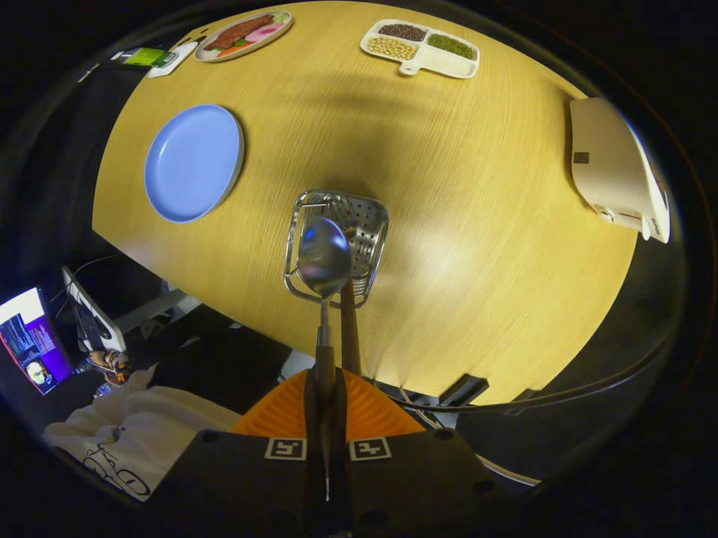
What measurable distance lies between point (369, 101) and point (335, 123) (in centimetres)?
5.7

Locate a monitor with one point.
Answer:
(31,340)

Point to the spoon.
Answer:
(324, 256)

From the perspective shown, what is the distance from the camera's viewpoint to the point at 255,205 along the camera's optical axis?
0.933 feet

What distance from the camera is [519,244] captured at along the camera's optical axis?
263 mm

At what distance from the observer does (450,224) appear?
0.267 metres

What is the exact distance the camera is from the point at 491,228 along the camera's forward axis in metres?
0.262

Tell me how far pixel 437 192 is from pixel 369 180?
0.079 metres

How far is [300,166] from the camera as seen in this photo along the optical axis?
0.862ft

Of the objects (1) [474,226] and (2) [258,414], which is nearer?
(2) [258,414]

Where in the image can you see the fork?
[350,328]

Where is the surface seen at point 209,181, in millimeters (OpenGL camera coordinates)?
(-201, 144, -273)

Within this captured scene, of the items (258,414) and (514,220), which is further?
(514,220)

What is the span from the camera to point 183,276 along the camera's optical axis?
0.342 metres

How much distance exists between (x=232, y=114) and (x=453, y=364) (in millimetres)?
523

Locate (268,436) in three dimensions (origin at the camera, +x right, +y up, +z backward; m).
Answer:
(-0.031, -0.071, -0.065)

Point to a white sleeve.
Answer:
(120,433)

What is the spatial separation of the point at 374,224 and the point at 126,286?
55.97 inches

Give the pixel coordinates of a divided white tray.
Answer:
(453, 66)

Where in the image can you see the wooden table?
(479, 224)

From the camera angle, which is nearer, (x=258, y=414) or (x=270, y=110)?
(x=258, y=414)

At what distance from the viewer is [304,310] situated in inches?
12.87

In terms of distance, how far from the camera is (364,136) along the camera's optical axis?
24.6 cm
